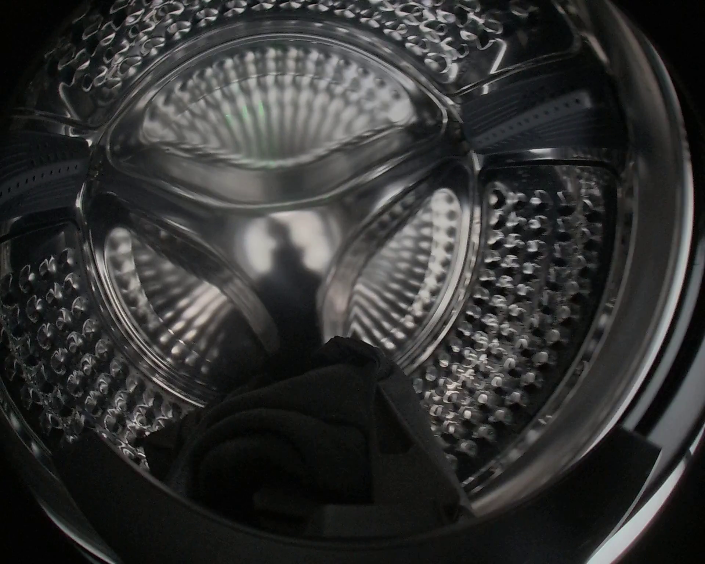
Q1. Which is the closer of the two, the spot at (210,219) or the spot at (470,318)?
A1. Of the two, the spot at (210,219) and the spot at (470,318), the one nearest the camera is the spot at (210,219).

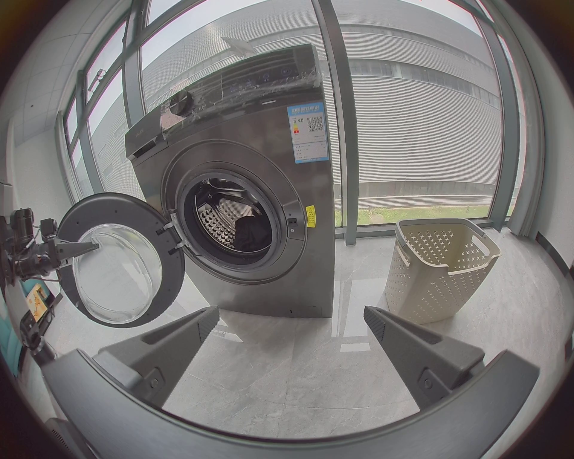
Q2. Which is the closer of the two, the spot at (182,144) or the spot at (164,251)?
A2. Of the two, the spot at (182,144) and the spot at (164,251), the one nearest the camera is the spot at (182,144).

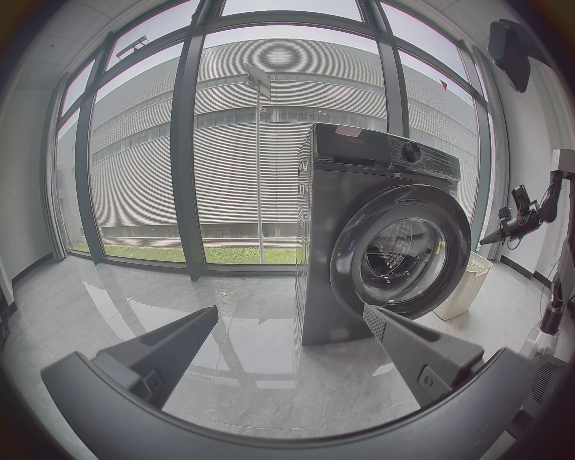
Q3. Which is the closer of the two, the spot at (417,263) or the spot at (259,149)?
A3. Of the two, the spot at (417,263) and the spot at (259,149), the one nearest the camera is the spot at (417,263).

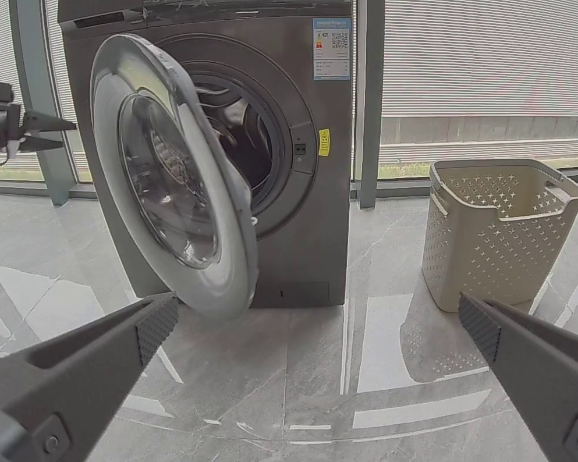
Q4. Which is the closer of the two, the spot at (428,66) or the spot at (424,302)?
A4. Of the two, the spot at (428,66) and the spot at (424,302), the one nearest the camera is the spot at (424,302).

